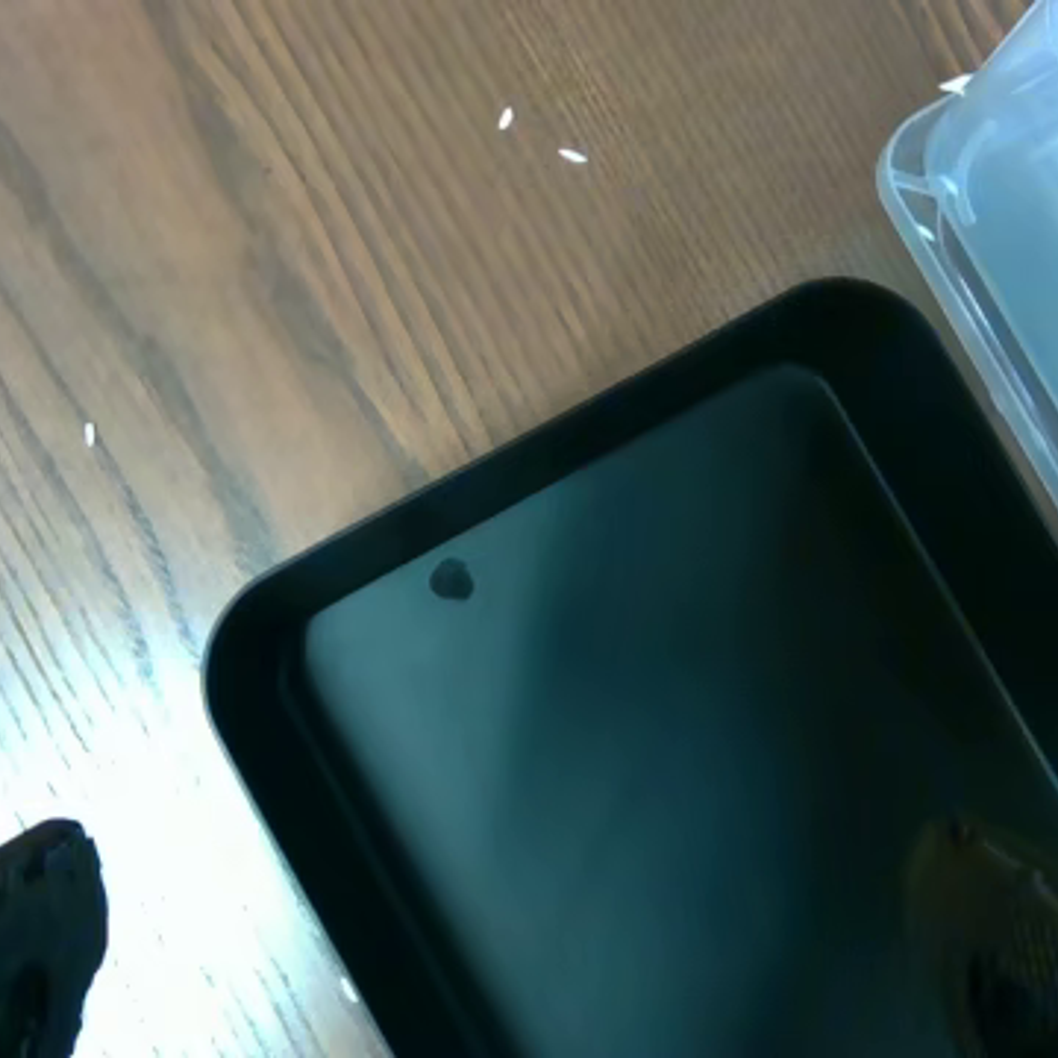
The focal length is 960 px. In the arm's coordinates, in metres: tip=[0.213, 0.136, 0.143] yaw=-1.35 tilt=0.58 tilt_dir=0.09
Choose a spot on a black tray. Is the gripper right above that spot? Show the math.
Black tray: at (615, 700)
Where the gripper would land: (445, 730)
Offset right in the image ≈ 0.045 m
Offset up in the image ≈ 0.007 m
Image right, in the arm's axes = (cos(yaw), sin(yaw)) = (cos(-1.35), sin(-1.35)) = (0.219, -0.976)
Image up, in the arm's axes = (-sin(yaw), cos(yaw)) = (0.976, 0.219)
Move = offset right × image right + offset up × image up = 0.045 × (0.219, -0.976) + 0.007 × (0.976, 0.219) = (0.017, -0.042) m
Goal = tip + move = (0.213, 0.136) + (0.017, -0.042) = (0.230, 0.094) m
Length of the move = √(0.017² + (-0.042)²) = 0.045 m
Lined up (within 0.02 m)? 0.045 ≥ 0.02, so no
